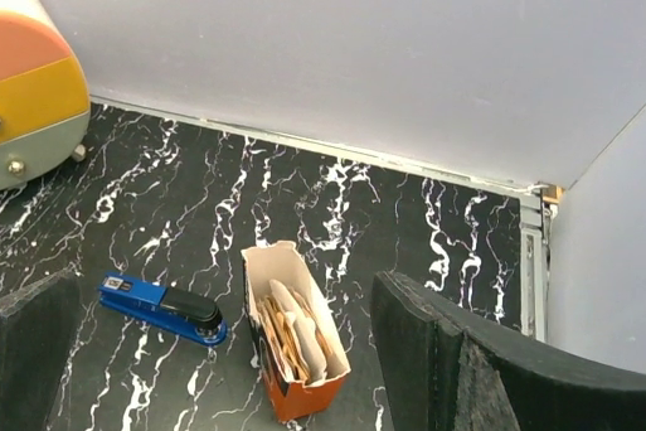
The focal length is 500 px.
What is the distance that the fingertips are from the coffee filter box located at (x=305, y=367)? Answer in a sentence.
Measured at the fingertips, my distance to the coffee filter box is 11.9 in.
